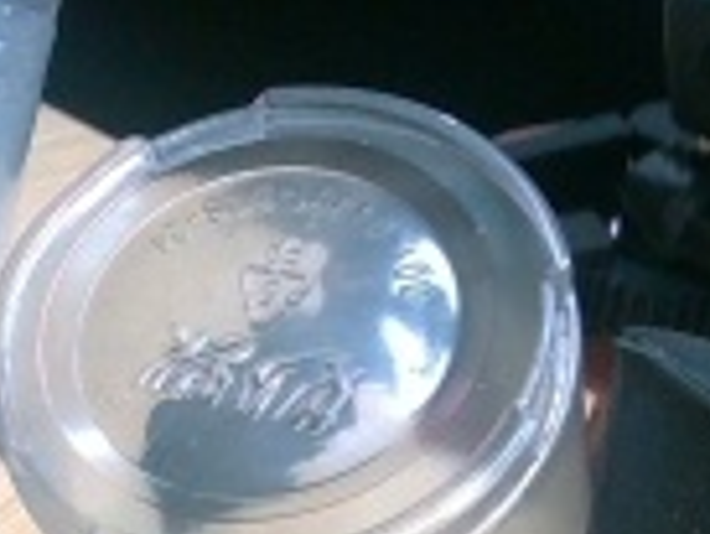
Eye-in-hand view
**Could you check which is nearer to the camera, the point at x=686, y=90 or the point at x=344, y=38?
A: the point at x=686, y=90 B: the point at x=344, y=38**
A: the point at x=686, y=90

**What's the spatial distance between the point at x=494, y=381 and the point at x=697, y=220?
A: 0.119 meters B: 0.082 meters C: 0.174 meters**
A: 0.119 meters

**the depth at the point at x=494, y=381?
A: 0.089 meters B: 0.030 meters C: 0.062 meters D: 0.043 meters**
A: 0.089 meters

